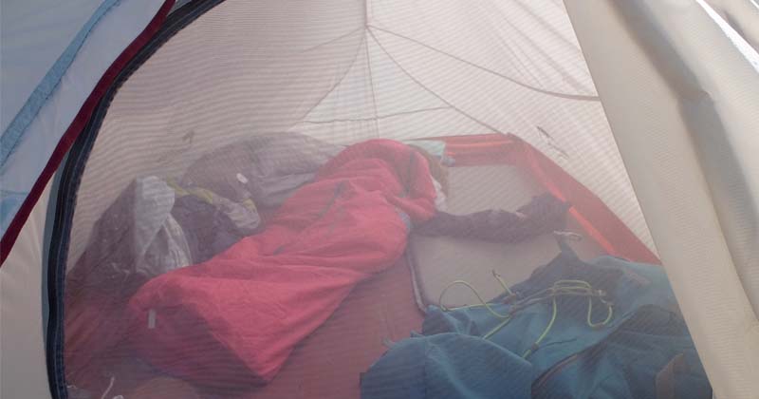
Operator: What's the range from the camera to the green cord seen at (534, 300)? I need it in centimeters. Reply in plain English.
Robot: The distance between the lens and the green cord seen at (534, 300) is 233.3 centimeters.
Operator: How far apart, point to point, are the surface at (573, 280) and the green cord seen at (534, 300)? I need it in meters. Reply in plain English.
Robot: In the real scene, the surface at (573, 280) and the green cord seen at (534, 300) are separated by 0.096 meters, point to point.
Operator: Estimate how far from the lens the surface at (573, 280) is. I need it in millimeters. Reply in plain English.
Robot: Relative to the camera, the surface at (573, 280) sits at a depth of 2317 millimeters.
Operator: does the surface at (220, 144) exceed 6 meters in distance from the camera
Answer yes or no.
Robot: No
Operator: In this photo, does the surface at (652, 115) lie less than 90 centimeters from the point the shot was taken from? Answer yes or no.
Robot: No
